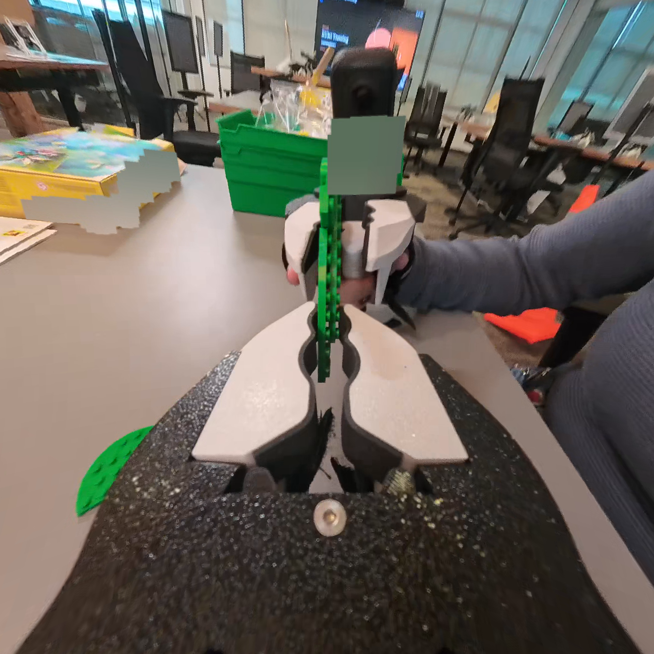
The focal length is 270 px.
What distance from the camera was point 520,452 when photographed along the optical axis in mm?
65

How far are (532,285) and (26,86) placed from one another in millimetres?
2752

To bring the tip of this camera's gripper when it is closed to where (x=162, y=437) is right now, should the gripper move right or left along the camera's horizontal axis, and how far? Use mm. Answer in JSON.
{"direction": "left", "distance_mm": 40}

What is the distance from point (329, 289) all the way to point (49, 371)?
0.786ft

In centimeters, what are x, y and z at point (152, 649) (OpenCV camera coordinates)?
(-2.3, 4.3, 3.6)

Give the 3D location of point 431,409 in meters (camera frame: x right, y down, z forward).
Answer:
(0.029, 0.023, 0.075)

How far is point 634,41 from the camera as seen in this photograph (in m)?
4.370

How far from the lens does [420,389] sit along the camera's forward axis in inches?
3.19

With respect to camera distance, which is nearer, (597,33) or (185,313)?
(185,313)

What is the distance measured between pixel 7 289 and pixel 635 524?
1.860ft

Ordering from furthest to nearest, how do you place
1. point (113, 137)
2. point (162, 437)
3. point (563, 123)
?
1. point (563, 123)
2. point (113, 137)
3. point (162, 437)

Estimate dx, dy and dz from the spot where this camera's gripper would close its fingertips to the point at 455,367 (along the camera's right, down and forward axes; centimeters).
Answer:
(12.9, 5.0, 13.1)

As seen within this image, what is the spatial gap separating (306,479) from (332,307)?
12.4cm

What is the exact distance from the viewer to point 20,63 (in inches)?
58.38

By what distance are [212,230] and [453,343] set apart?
37.6 centimetres

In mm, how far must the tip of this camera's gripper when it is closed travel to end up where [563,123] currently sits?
5150

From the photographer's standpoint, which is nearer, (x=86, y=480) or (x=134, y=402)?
(x=86, y=480)

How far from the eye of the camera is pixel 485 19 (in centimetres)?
454.7

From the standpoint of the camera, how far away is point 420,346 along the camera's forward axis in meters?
0.286

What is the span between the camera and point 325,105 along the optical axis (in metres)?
0.477

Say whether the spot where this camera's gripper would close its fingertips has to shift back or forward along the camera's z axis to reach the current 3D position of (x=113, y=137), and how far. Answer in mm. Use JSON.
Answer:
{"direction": "forward", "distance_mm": 348}

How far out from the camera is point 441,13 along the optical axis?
452.2 cm

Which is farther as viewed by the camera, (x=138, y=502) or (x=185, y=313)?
(x=185, y=313)

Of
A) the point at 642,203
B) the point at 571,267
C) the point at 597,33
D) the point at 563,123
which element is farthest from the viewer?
the point at 597,33

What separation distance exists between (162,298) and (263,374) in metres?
0.260

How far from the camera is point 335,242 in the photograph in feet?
0.379

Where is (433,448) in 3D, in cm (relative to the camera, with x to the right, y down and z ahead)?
(2.5, 2.9, 6.5)
